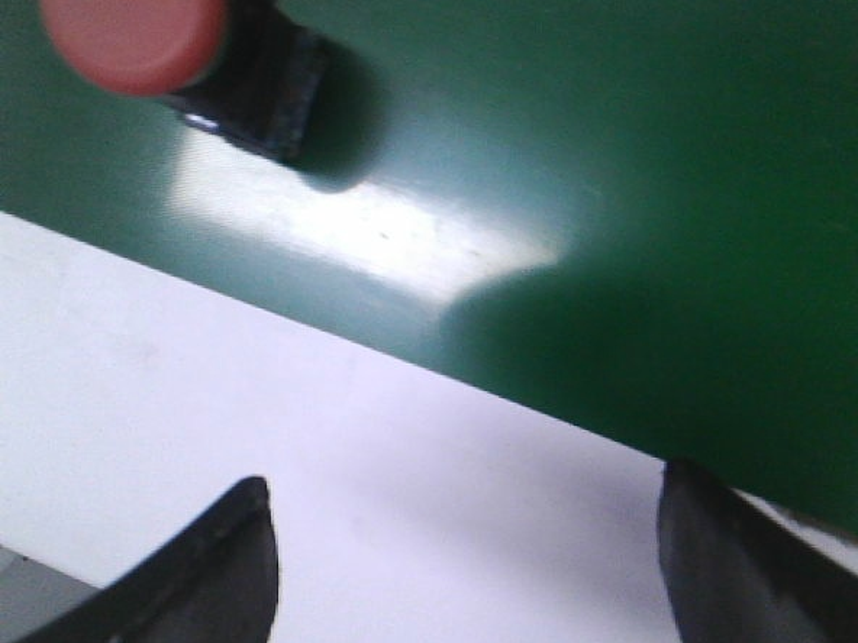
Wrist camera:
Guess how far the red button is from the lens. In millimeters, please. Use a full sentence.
In this image, the depth of the red button is roughly 107 millimetres.
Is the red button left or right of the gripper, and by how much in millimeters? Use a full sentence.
Taken left-right from the claw, the red button is located 52 millimetres to the left.
